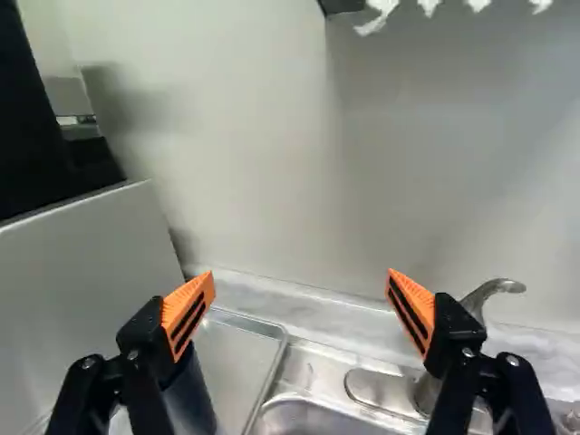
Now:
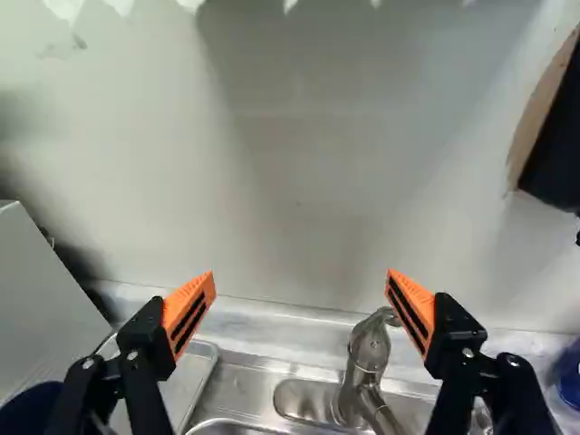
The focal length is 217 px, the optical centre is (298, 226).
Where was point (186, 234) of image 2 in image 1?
[273, 222]
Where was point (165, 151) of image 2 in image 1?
[274, 148]
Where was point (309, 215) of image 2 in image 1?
[395, 206]
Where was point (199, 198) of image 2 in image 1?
[294, 189]
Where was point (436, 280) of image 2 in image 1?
[517, 277]
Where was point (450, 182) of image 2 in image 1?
[540, 177]
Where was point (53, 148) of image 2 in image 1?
[177, 144]
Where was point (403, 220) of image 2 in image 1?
[489, 213]
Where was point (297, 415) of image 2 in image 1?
[370, 401]
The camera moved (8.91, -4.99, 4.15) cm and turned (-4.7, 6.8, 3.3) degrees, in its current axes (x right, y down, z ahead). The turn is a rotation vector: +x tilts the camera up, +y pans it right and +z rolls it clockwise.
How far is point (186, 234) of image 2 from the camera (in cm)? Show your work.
In image 1: (273, 222)
Lens distortion: small
With the camera's turn undone = (273, 222) rotated by (4.7, -6.8, -3.3) degrees = (246, 206)
Parallax in x = 246 - 186 = 60 px
Pixels from centre = 246 - 298 = -52 px
Depth = (focal length · move right - pixels from centre · move ahead) / parallax = (217 · 8.91 - (-52) · 4.15) / 60 = (1933.47 - (-215.8)) / 60 = 2149.27 / 60 = 35.8 cm
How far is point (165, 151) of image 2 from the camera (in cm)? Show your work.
In image 1: (274, 148)
Lens distortion: small
With the camera's turn undone = (274, 148) rotated by (4.7, -6.8, -3.3) degrees = (241, 128)
Parallax in x = 241 - 165 = 76 px
Pixels from centre = 241 - 298 = -57 px
Depth = (focal length · move right - pixels from centre · move ahead) / parallax = (217 · 8.91 - (-57) · 4.15) / 76 = (1933.47 - (-236.55)) / 76 = 2170.02 / 76 = 28.6 cm
